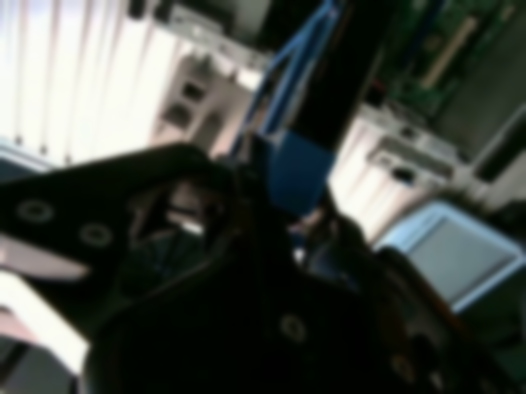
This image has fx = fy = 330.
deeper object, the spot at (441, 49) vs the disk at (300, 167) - The spot at (441, 49).
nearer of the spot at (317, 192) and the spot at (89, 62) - The spot at (317, 192).
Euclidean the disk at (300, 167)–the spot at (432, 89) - 0.378 metres.
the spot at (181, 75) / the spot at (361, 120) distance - 0.270 metres.
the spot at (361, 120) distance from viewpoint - 0.288 metres.
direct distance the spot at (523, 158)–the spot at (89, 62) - 0.642 metres.
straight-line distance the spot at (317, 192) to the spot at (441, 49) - 0.371 metres.
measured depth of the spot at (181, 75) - 0.443 metres.
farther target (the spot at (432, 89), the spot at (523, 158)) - The spot at (523, 158).
